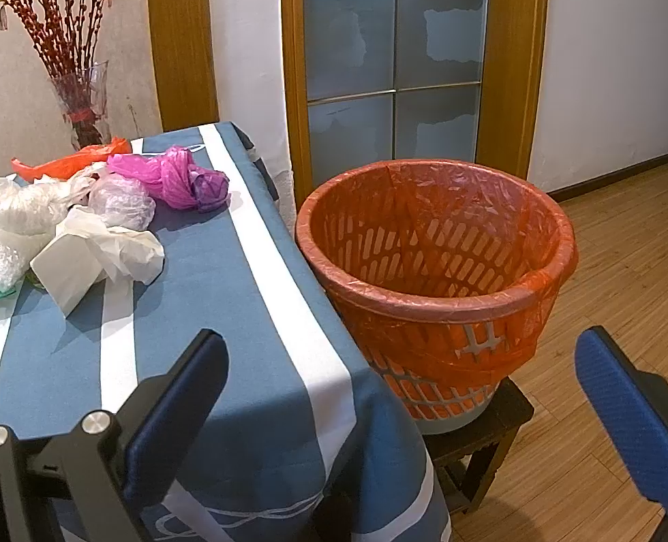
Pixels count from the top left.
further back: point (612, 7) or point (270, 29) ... point (612, 7)
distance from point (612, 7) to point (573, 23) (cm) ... 33.1
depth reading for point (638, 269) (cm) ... 138.0
